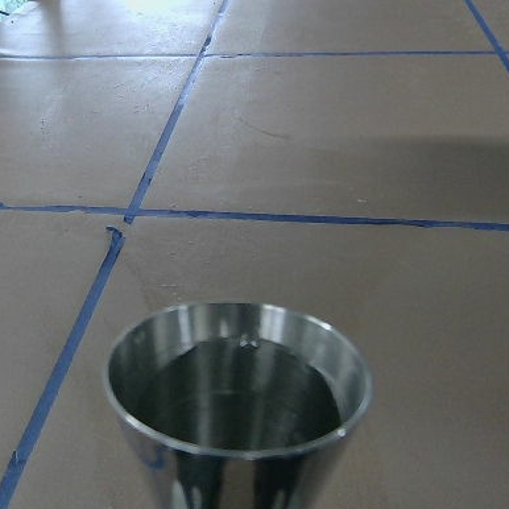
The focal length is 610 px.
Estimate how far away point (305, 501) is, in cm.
10.9
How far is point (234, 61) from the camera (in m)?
0.852
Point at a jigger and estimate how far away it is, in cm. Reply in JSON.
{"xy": [238, 400], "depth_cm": 14.5}
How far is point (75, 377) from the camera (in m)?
0.411
